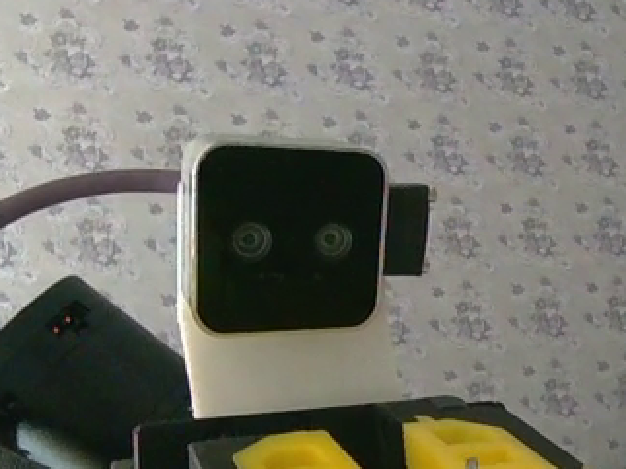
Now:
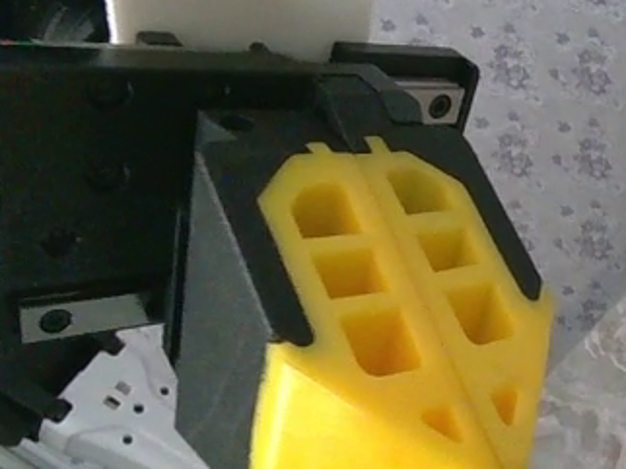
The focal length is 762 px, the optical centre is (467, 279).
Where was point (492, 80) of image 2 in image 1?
[457, 335]
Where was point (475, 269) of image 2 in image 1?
moved
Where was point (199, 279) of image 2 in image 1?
moved
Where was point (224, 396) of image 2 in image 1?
moved
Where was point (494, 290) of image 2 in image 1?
moved
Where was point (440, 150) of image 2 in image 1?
moved
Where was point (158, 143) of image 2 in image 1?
moved
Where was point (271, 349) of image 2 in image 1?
moved
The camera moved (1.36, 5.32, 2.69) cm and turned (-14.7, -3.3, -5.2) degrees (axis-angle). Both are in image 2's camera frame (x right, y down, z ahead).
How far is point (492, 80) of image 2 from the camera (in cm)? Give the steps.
Same point in image 1: (457, 335)
Lens distortion: small
Without the rotation = (457, 335) rotated by (14.7, 3.3, 5.2) degrees = (505, 139)
Parallax in y = 139 − 80 = 59 px
Pixels from centre = 139 − 279 = -140 px
Depth = (focal length × move down − pixels from centre × move ahead) / parallax = (762 × 5.32 − (-140) × 2.69) / 59 = (4053.84 − (-376.6)) / 59 = 4430.44 / 59 = 75.1 cm
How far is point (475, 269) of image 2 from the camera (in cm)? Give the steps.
Same point in image 1: it moved, so can't triangulate
Estimated depth ≈ 12.6 cm
